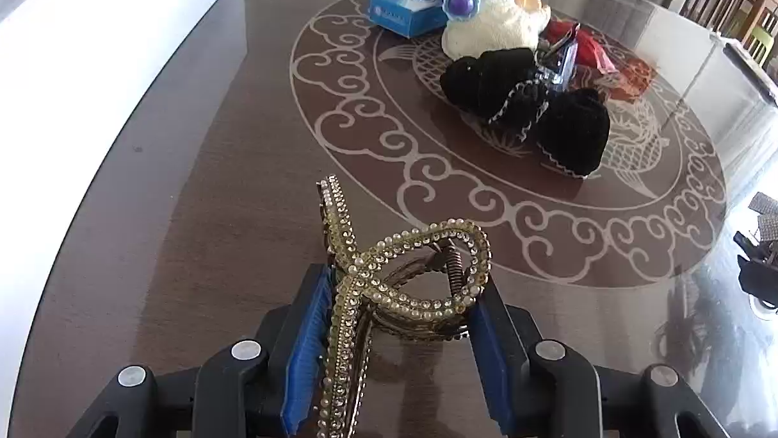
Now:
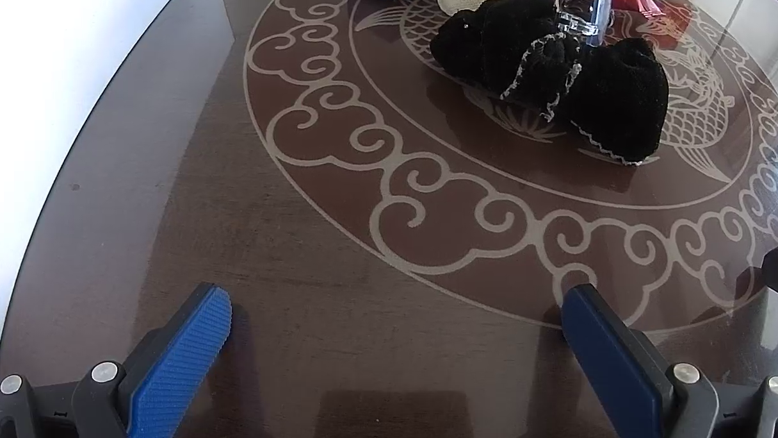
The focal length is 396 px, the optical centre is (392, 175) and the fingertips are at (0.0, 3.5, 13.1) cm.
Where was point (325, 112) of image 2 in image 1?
[359, 118]
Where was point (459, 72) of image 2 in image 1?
[459, 101]
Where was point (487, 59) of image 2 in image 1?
[481, 94]
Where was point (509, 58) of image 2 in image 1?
[498, 94]
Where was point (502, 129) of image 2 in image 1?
[487, 144]
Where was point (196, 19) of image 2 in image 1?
[230, 28]
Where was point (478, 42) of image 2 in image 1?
[477, 81]
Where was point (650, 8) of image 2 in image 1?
[607, 65]
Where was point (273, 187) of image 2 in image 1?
[323, 165]
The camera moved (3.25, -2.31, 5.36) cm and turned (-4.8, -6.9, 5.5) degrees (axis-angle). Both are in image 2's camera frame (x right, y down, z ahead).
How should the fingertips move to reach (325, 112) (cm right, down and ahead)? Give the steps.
Same point in image 1: (359, 118)
Lens distortion: small
Without the rotation = (359, 118) rotated by (4.8, 6.9, -5.5) degrees = (400, 85)
Parallax in x = 400 − 325 = 75 px
Pixels from centre = 400 − 392 = 8 px
Depth = (focal length × move right − pixels from centre × move ahead) / parallax = (396 × 3.25 − 8 × 5.36) / 75 = (1287 − 42.88) / 75 = 1244.12 / 75 = 16.6 cm
Right of the camera = (x − centre x) × depth / focal length = (325 − 392) × 16.6 / 396 = -2.8 cm
Down from the camera = (y − centre y) × depth / focal length = (112 − 175) × 16.6 / 396 = -2.6 cm
Offset = (right, down, depth) − fingertips = (-2.8, -2.6, 16.6) − (0.0, 3.5, 13.1) = (-2.8, -6.1, 3.5) cm
Between the fingers? no
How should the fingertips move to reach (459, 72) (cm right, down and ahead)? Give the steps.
Same point in image 1: (459, 101)
Lens distortion: small
Without the rotation = (459, 101) rotated by (4.8, 6.9, -5.5) degrees = (502, 55)
Parallax in x = 502 − 459 = 43 px
Pixels from centre = 502 − 392 = 110 px
Depth = (focal length × move right − pixels from centre × move ahead) / parallax = (396 × 3.25 − 110 × 5.36) / 43 = (1287 − 589.6) / 43 = 697.4 / 43 = 16.2 cm
Right of the camera ≈ 2.8 cm
Down from the camera ≈ -4.4 cm
Offset = (right, down, depth) − fingertips = (2.8, -4.4, 16.2) − (0.0, 3.5, 13.1) = (2.8, -7.9, 3.1) cm
Between the fingers? no
